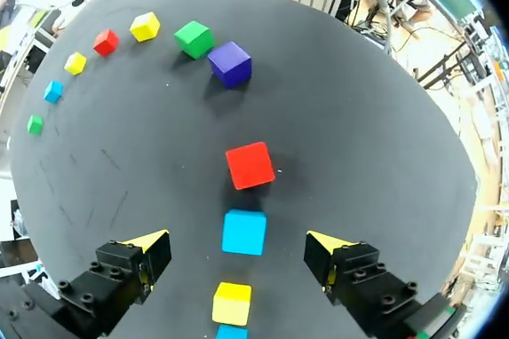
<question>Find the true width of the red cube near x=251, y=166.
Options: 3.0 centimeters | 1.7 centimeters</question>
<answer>3.0 centimeters</answer>
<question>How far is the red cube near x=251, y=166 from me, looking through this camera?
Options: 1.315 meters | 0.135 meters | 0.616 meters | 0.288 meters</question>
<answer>0.135 meters</answer>
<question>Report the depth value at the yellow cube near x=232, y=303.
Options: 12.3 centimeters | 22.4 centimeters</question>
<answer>12.3 centimeters</answer>
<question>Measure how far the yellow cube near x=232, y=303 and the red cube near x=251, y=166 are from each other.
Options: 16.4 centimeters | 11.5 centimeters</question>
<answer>11.5 centimeters</answer>
